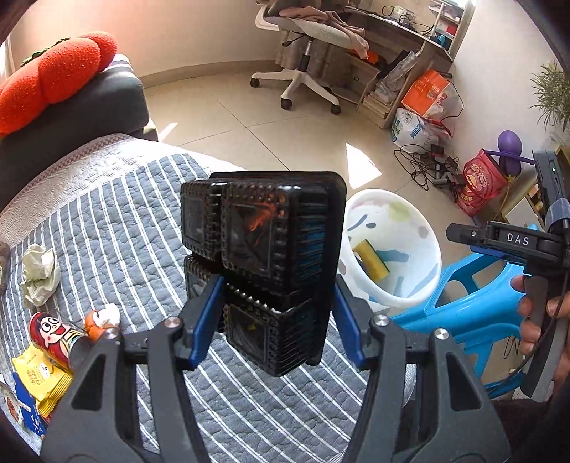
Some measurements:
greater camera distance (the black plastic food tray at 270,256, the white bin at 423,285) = The white bin.
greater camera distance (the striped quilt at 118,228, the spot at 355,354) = The striped quilt at 118,228.
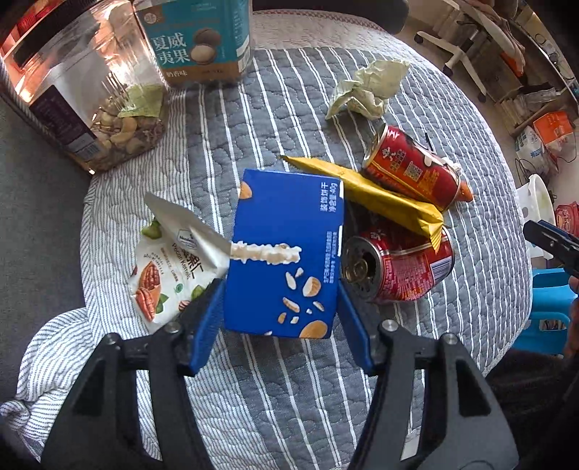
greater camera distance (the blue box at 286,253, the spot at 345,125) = The spot at 345,125.
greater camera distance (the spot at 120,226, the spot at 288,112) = The spot at 288,112.
